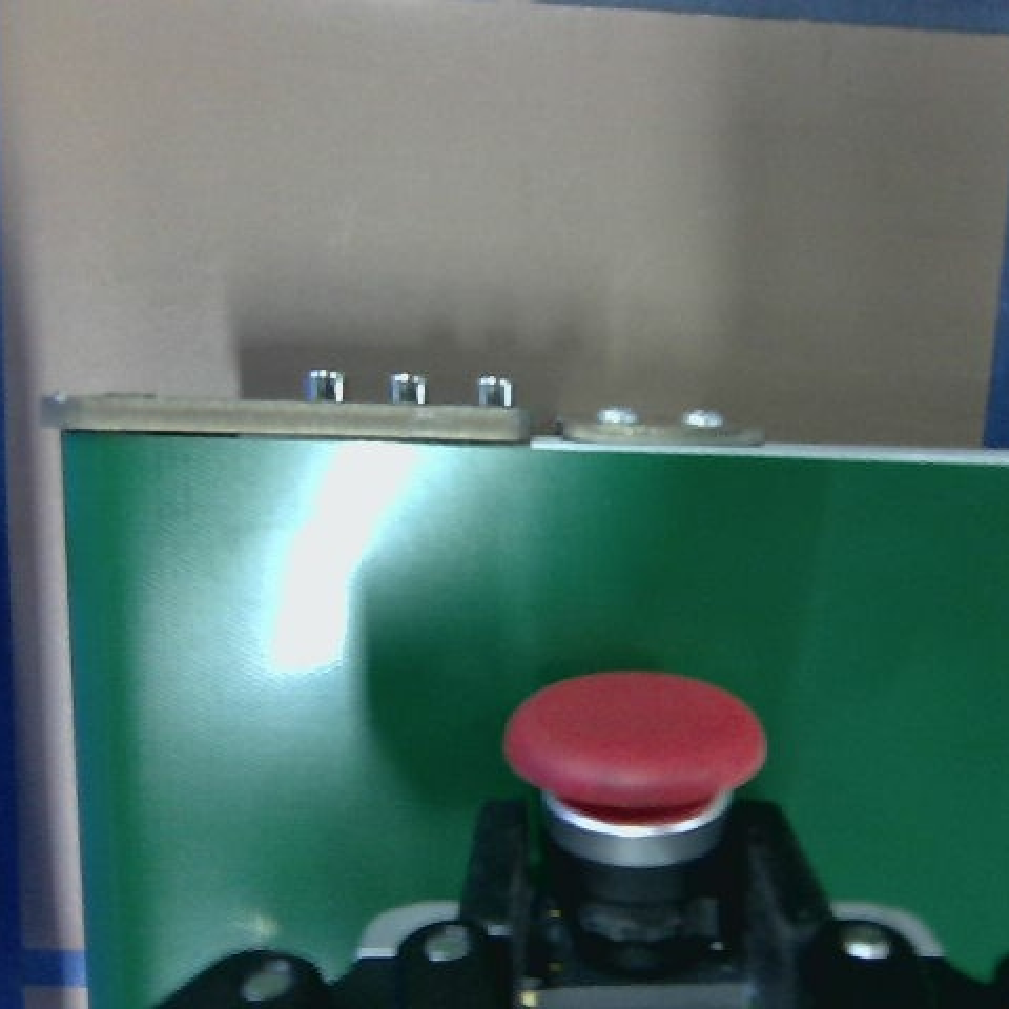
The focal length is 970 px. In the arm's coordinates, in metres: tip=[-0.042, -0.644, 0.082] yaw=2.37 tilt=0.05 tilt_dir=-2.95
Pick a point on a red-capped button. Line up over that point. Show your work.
Red-capped button: pixel (635, 747)
Going straight down, the gripper lands at: (644, 857)
Error right in the image ≈ -0.002 m
Error up in the image ≈ 0.024 m
Image right, in the arm's axes = (cos(yaw), sin(yaw)) = (cos(2.37), sin(2.37)) = (-0.717, 0.697)
Image up, in the arm's axes = (-sin(yaw), cos(yaw)) = (-0.697, -0.717)
Move = error right × image right + error up × image up = -0.002 × (-0.717, 0.697) + 0.024 × (-0.697, -0.717) = (-0.015, -0.019) m
Goal = tip + move = (-0.042, -0.644) + (-0.015, -0.019) = (-0.057, -0.663) m
Length of the move = √((-0.015)² + (-0.019)²) = 0.024 m
Lined up already (within 0.02 m)? 0.024 ≥ 0.02, so no
